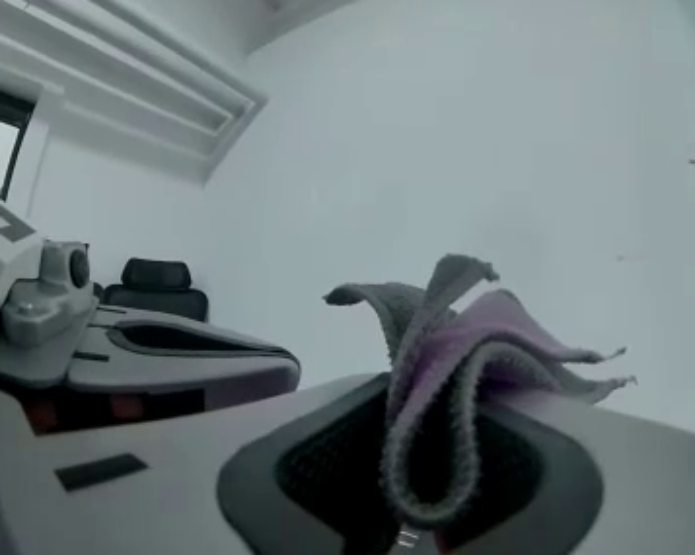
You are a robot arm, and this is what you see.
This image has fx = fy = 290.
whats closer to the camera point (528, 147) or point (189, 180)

Point (528, 147), I think.

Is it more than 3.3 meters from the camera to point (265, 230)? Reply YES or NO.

NO

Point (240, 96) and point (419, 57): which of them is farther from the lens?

That's point (240, 96).

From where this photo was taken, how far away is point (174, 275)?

That's 1.56 meters.

